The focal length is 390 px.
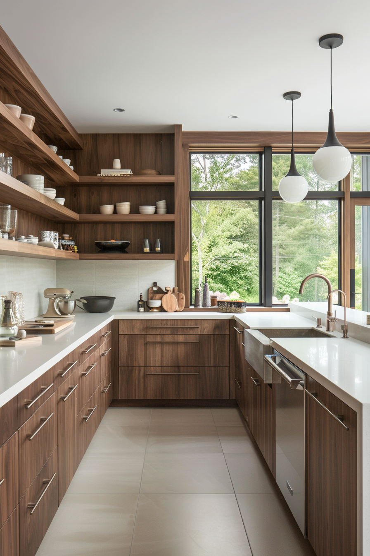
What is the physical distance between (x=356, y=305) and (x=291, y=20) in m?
2.97

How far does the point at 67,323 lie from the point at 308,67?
2.52 m

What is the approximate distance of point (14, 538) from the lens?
1421 mm

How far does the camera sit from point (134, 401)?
12.3 feet

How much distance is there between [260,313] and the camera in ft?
12.8

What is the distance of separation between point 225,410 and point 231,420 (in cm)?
25

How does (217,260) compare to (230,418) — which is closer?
(230,418)

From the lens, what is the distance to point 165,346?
3.70 metres

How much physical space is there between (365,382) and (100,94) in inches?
114

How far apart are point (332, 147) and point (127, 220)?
7.16 feet

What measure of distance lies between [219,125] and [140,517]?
339 cm

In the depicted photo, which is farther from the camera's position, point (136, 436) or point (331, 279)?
point (331, 279)

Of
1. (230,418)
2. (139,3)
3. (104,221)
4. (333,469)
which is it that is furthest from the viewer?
(104,221)

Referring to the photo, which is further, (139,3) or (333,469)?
(139,3)

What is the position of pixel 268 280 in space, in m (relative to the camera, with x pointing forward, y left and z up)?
(4.23, -0.90, -0.02)

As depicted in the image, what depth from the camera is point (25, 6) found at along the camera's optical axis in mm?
2100

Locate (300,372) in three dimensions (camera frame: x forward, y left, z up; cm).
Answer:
(178, -52, -43)

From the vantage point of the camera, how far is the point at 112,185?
414 cm

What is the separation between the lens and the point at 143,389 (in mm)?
3699

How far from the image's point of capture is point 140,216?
12.8 ft

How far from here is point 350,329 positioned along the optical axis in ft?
8.28

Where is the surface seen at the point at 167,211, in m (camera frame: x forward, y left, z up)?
(4.18, 0.19, 0.71)

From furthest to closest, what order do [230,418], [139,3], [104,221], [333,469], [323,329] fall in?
[104,221] > [230,418] > [323,329] > [139,3] > [333,469]
